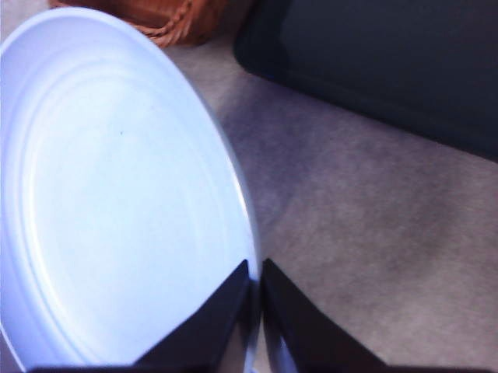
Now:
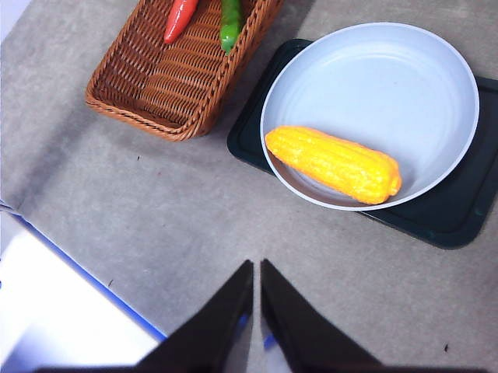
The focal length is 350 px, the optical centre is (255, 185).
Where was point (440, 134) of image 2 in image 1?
out of view
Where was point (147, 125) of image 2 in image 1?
hidden
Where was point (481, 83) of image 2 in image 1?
out of view
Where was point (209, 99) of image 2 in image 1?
out of view
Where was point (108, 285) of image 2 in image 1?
hidden
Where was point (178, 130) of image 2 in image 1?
[162, 31]
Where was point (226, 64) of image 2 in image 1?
out of view
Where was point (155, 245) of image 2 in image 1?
hidden
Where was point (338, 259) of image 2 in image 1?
[394, 202]
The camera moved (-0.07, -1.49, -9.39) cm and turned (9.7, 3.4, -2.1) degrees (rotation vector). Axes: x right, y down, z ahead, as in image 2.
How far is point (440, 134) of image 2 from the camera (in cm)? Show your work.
Same point in image 1: out of view, so can't triangulate
Depth by eye ≈ 31.9 cm
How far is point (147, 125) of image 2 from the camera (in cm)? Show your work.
Same point in image 1: hidden, so can't triangulate
Depth by eye ≈ 38.8 cm
